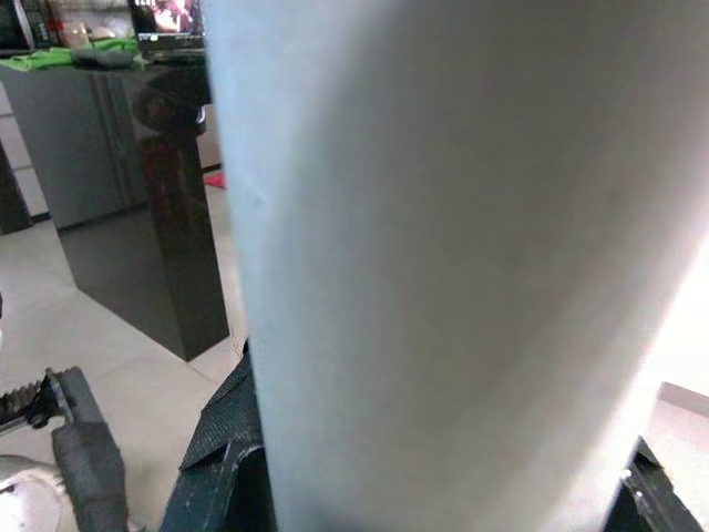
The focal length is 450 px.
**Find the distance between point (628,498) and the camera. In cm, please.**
Around 6.3 centimeters

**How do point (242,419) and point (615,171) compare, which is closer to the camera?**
Point (615,171)

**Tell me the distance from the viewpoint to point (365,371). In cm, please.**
Around 5.2 centimeters

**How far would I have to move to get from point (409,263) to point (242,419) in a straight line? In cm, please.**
Around 4.0 centimeters

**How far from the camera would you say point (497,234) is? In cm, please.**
Around 4.4 centimeters

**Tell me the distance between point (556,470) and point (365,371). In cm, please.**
Around 3.1 centimeters

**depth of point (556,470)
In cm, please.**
Around 6.0 centimeters

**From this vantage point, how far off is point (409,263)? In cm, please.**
Around 4.6 centimeters

